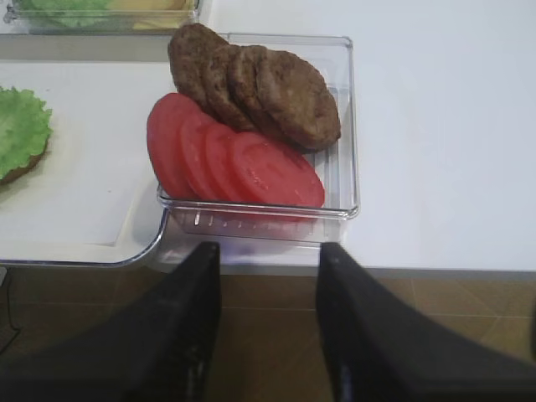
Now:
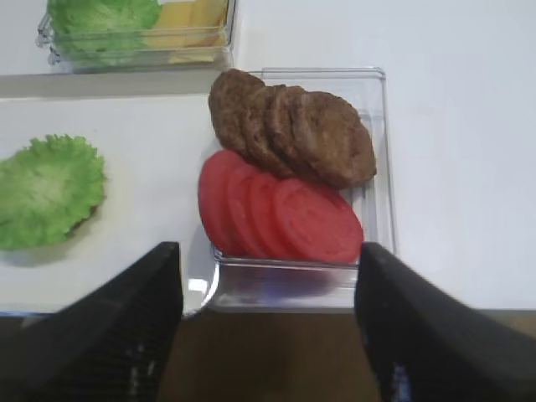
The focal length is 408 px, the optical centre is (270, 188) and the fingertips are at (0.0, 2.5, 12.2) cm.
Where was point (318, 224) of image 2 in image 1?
[278, 178]
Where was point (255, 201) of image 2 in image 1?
[211, 147]
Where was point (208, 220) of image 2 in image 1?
[157, 161]
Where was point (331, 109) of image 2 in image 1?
[297, 69]
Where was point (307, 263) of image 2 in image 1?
[264, 207]
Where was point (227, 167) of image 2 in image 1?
[182, 111]
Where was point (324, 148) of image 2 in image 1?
[288, 101]
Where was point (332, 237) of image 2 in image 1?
[292, 191]
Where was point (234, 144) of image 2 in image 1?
[193, 92]
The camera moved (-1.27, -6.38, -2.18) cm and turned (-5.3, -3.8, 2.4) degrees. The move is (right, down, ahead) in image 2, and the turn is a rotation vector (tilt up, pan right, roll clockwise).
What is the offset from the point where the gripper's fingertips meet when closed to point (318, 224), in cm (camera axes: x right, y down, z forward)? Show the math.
Match in image 1: (278, 178)
Lens distortion: small
Corrected for the turn = (278, 178) rotated by (5.3, 3.8, -2.4) degrees = (304, 139)
Parallax in y = 139 - 224 = -85 px
Pixels from centre = 139 - 188 = -49 px
Depth = (focal length * move down - pixels from centre * move ahead) / parallax = (408 * (-6.38) - (-49) * (-2.18)) / (-85) = (-2603.04 - 106.82) / (-85) = -2709.86 / (-85) = 31.9 cm
Right of the camera = (x - centre x) * depth / focal length = (318 - 270) * 31.9 / 408 = 3.8 cm
Down from the camera = (y - centre y) * depth / focal length = (224 - 188) * 31.9 / 408 = 2.8 cm
Offset = (right, down, depth) - fingertips = (3.8, 2.8, 31.9) - (0.0, 2.5, 12.2) = (3.8, 0.3, 19.7) cm
Would closing now pinch that exact spot? no
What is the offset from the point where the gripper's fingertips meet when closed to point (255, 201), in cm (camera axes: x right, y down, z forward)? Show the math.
Match in image 1: (211, 147)
Lens distortion: small
Corrected for the turn = (211, 147) rotated by (5.3, 3.8, -2.4) degrees = (235, 111)
Parallax in y = 111 - 201 = -90 px
Pixels from centre = 111 - 188 = -77 px
Depth = (focal length * move down - pixels from centre * move ahead) / parallax = (408 * (-6.38) - (-77) * (-2.18)) / (-90) = (-2603.04 - 167.86) / (-90) = -2770.9 / (-90) = 30.8 cm
Right of the camera = (x - centre x) * depth / focal length = (255 - 270) * 30.8 / 408 = -1.1 cm
Down from the camera = (y - centre y) * depth / focal length = (201 - 188) * 30.8 / 408 = 1.0 cm
Offset = (right, down, depth) - fingertips = (-1.1, 1.0, 30.8) - (0.0, 2.5, 12.2) = (-1.1, -1.5, 18.6) cm
Would closing now pinch that exact spot? no
